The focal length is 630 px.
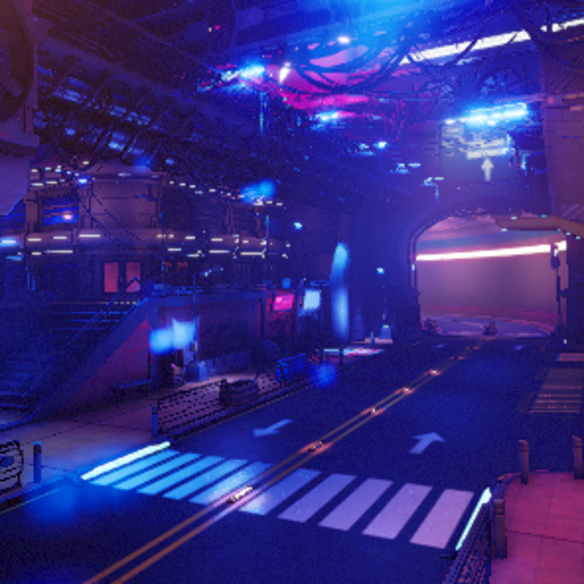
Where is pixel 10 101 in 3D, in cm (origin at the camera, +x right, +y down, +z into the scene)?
(-666, -451, 1397)

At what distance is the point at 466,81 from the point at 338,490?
48.7 m

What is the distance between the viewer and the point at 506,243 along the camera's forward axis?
79405mm

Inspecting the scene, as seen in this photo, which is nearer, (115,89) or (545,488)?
(545,488)

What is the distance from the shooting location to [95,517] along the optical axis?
1515cm

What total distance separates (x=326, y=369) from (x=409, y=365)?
20.6 ft

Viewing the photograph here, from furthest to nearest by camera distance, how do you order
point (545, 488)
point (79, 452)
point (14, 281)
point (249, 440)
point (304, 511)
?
point (14, 281), point (249, 440), point (79, 452), point (545, 488), point (304, 511)

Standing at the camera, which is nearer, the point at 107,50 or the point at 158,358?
the point at 107,50

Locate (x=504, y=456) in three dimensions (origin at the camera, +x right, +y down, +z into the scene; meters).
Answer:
(6.34, 4.96, 20.63)

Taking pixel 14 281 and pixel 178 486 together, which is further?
pixel 14 281

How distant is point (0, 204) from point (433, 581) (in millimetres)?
12280

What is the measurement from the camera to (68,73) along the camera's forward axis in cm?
1764

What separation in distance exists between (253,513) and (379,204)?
1552 inches

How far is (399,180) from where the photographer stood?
47231mm

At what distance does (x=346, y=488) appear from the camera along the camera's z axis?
17523 mm

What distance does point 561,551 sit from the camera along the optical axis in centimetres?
1333

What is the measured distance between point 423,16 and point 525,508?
15414 millimetres

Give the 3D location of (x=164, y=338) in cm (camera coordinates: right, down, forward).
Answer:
(-688, 236, 3297)

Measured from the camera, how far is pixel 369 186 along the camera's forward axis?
147 ft

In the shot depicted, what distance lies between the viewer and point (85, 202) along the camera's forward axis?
1583 inches

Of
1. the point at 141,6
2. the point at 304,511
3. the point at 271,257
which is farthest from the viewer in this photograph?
the point at 271,257

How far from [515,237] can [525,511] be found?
2573 inches

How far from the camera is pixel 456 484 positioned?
17.9 meters
